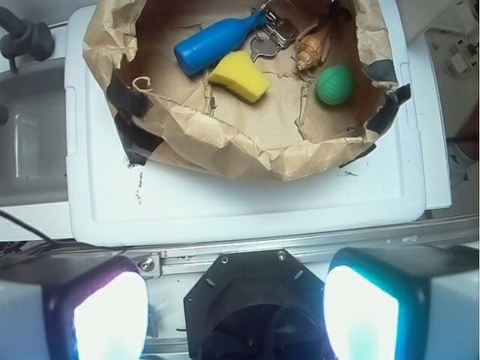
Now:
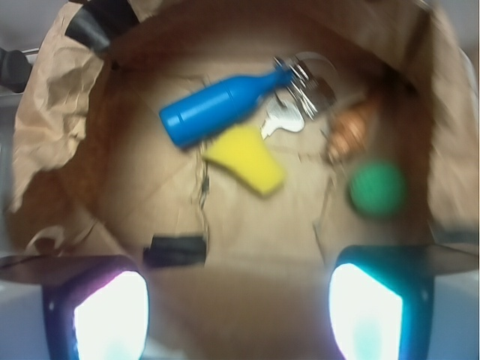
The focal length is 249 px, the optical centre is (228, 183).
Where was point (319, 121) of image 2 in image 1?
[288, 49]
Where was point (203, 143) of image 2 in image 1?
[207, 71]
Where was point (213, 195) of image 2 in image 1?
[219, 110]
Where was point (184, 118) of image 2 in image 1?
[194, 49]
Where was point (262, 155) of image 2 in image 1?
[252, 72]
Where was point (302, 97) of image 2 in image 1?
[274, 33]
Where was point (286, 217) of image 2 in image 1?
[275, 119]
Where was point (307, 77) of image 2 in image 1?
[276, 18]
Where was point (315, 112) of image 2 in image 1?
[284, 41]
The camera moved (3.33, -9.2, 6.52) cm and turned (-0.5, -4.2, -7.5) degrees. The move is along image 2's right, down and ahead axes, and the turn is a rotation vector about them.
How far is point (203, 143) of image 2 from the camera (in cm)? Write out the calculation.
In image 1: (207, 71)
Lens distortion: small
Corrected for the turn = (207, 71) rotated by (0.5, 4.2, 7.5) degrees = (240, 68)
Disparity in y = 68 - 143 = -75 px
Pixels from centre = 68 - 183 = -115 px
Depth = (focal length · move down - pixels from centre · move ahead) / disparity = (249 · (-9.2) - (-115) · 6.52) / (-75) = (-2290.8 - (-749.8)) / (-75) = -1541 / (-75) = 20.5 cm
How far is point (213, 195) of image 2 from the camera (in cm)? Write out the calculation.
In image 1: (219, 110)
Lens distortion: small
Corrected for the turn = (219, 110) rotated by (0.5, 4.2, 7.5) degrees = (247, 108)
Disparity in y = 108 - 195 = -87 px
Pixels from centre = 108 - 183 = -75 px
Depth = (focal length · move down - pixels from centre · move ahead) / disparity = (249 · (-9.2) - (-75) · 6.52) / (-87) = (-2290.8 - (-489)) / (-87) = -1801.8 / (-87) = 20.7 cm
